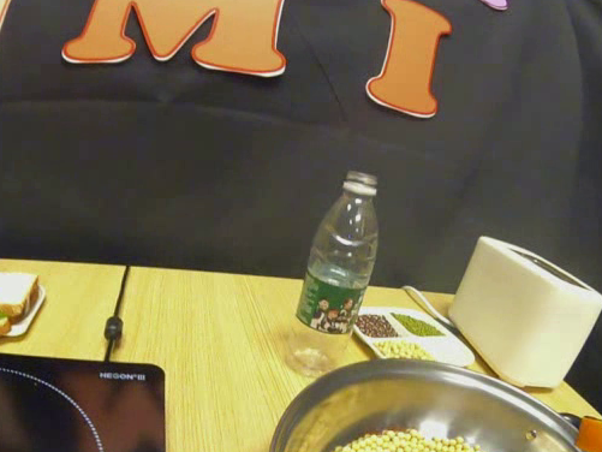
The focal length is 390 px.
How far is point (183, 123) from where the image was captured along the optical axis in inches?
22.99

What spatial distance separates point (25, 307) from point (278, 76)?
54.1 cm

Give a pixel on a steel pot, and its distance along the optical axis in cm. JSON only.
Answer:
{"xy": [425, 400], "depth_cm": 28.6}

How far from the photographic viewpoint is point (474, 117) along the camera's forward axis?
2.458 feet

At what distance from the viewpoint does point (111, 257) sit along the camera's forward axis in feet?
1.965

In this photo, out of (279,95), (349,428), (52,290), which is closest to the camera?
(349,428)

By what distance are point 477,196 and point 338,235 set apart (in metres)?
0.612

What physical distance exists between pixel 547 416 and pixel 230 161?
1.918 feet

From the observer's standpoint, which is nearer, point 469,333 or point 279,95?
point 469,333

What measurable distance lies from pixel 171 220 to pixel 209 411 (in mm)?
418

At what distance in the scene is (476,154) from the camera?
775 millimetres

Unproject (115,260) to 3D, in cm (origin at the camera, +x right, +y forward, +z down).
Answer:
(-31.5, 60.3, 5.7)

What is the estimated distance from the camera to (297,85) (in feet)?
2.044

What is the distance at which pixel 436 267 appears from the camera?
2.691 feet

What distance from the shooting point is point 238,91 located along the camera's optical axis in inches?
23.52

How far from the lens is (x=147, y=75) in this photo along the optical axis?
54.7 centimetres

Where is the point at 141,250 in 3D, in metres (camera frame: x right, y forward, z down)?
(-0.270, 0.613, 0.041)

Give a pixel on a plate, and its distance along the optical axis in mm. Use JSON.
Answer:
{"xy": [30, 314], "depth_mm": 336}

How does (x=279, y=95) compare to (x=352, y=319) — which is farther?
(x=279, y=95)

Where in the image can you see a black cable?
(114,320)

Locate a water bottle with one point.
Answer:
(337, 268)
